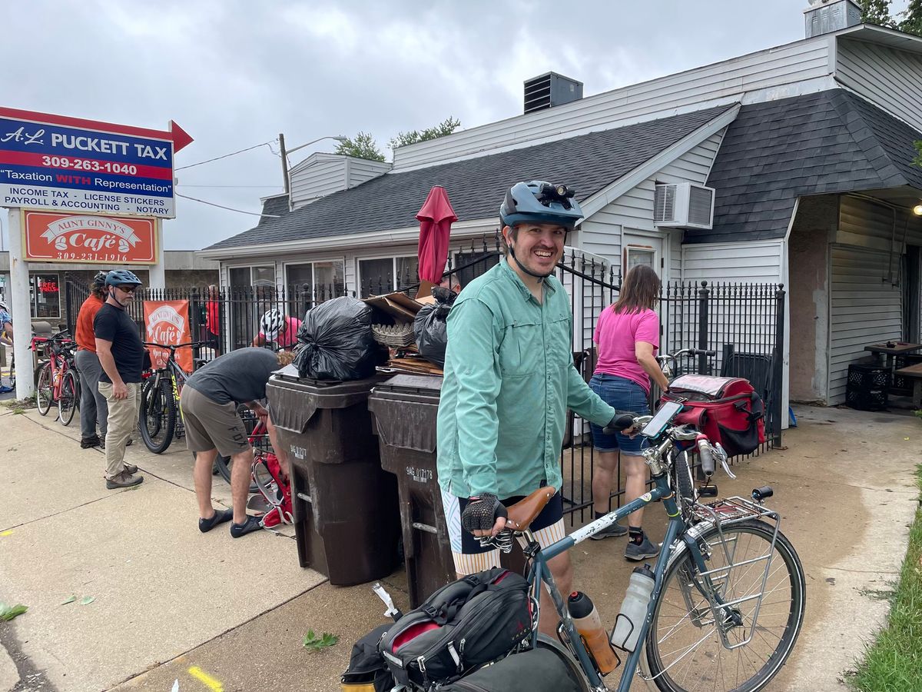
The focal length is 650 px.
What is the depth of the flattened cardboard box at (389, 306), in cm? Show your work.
Opposite edges: (368, 297), (413, 321)
True size ≈ 30.1 cm
Apparent size = √((413 - 368)² + (321 - 297)²) = 51 px
Depth = focal length · true size / apparent size = 650 · 30.1 / 51 = 383.6 cm
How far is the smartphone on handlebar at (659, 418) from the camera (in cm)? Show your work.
Opposite edges: (676, 402), (647, 437)
True size ≈ 17.6 cm
Apparent size = √((676 - 647)² + (437 - 402)²) = 45 px
Depth = focal length · true size / apparent size = 650 · 17.6 / 45 = 254.2 cm
